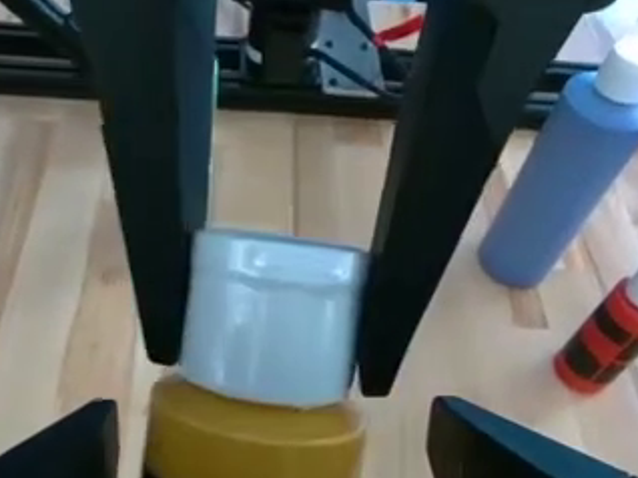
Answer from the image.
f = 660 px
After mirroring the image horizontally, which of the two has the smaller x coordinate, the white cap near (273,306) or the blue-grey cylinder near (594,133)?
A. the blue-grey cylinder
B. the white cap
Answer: A.
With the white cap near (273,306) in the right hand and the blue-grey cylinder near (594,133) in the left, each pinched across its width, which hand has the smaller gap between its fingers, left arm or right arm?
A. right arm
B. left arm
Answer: A.
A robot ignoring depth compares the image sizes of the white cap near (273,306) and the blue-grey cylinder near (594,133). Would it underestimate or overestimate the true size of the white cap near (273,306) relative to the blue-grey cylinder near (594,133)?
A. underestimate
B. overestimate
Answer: B.
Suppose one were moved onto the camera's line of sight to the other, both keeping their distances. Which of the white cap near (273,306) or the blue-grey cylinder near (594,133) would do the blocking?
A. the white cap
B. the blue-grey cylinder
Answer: A.
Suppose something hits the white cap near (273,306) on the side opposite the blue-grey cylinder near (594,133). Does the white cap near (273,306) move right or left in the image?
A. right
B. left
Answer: A.
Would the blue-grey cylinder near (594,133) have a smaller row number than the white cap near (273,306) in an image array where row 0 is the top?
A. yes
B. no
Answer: A.
